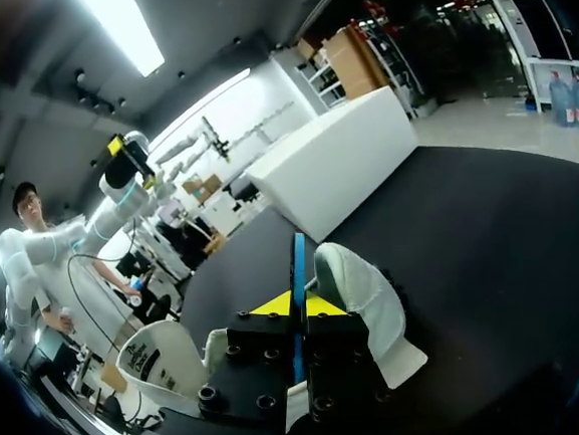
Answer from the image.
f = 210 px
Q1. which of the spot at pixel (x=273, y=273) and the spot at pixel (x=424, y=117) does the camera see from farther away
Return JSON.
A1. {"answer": "spot at pixel (x=424, y=117)"}

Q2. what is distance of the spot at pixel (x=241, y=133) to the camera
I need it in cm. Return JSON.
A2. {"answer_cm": 434.7}

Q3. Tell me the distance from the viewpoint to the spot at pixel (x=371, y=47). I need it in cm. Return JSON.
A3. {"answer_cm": 211.2}

